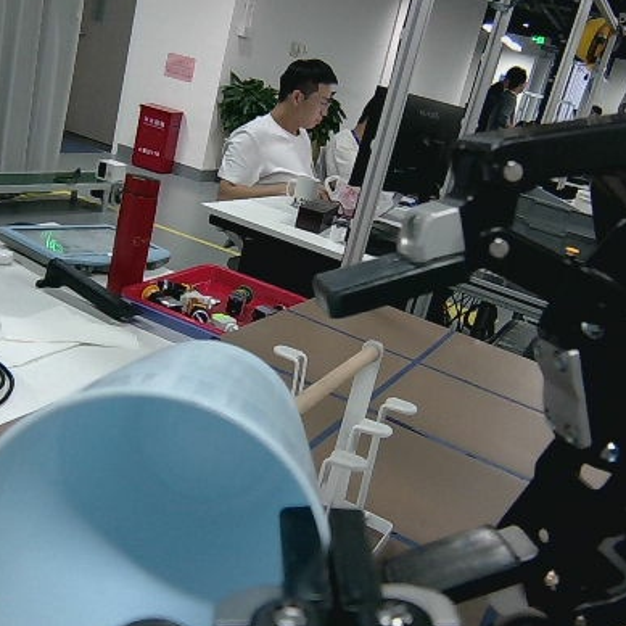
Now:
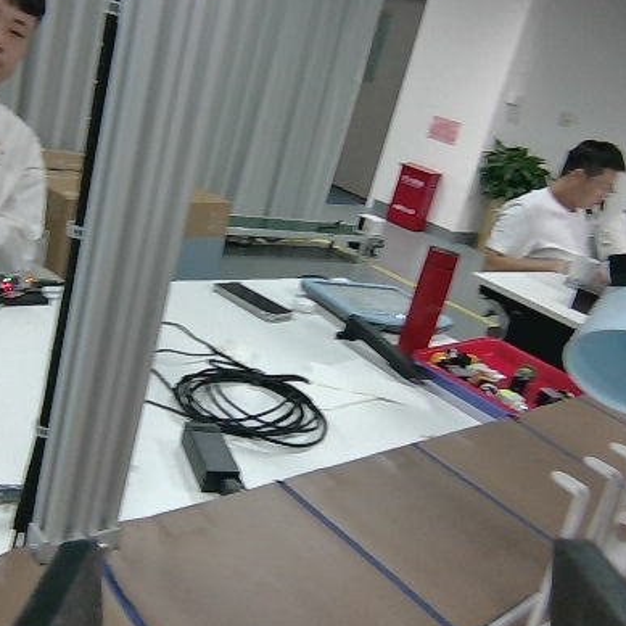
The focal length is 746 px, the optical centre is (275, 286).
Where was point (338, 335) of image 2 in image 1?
[39, 283]
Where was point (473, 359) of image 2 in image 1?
[187, 288]
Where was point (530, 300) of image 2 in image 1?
[256, 223]
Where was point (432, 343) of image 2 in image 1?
[145, 278]
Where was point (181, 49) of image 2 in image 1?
out of view
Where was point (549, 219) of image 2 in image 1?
[274, 144]
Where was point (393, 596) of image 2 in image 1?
hidden
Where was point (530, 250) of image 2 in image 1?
[260, 176]
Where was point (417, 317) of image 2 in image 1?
[123, 252]
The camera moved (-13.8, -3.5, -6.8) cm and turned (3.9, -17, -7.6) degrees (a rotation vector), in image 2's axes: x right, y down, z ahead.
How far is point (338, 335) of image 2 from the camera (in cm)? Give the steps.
Match in image 1: (39, 283)
Lens distortion: small
Without the rotation = (39, 283) rotated by (-3.9, 17, 7.6) degrees = (266, 318)
Shift in x = 266 − 338 = -72 px
Pixels from centre = 266 − 275 = -9 px
Depth = (focal length × move right − pixels from centre × move ahead) ÷ shift = (746 × (-13.8) − (-9) × (-6.8)) ÷ (-72) = (-10294.8 − 61.2) ÷ (-72) = -10356 ÷ (-72) = 143.8 cm
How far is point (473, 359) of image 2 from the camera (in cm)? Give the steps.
Match in image 1: (187, 288)
Lens distortion: small
Without the rotation = (187, 288) rotated by (-3.9, 17, 7.6) degrees = (407, 342)
Shift in x = 407 − 473 = -66 px
Pixels from centre = 407 − 275 = 132 px
Depth = (focal length × move right − pixels from centre × move ahead) ÷ shift = (746 × (-13.8) − 132 × (-6.8)) ÷ (-66) = (-10294.8 − (-897.6)) ÷ (-66) = -9397.2 ÷ (-66) = 142.4 cm
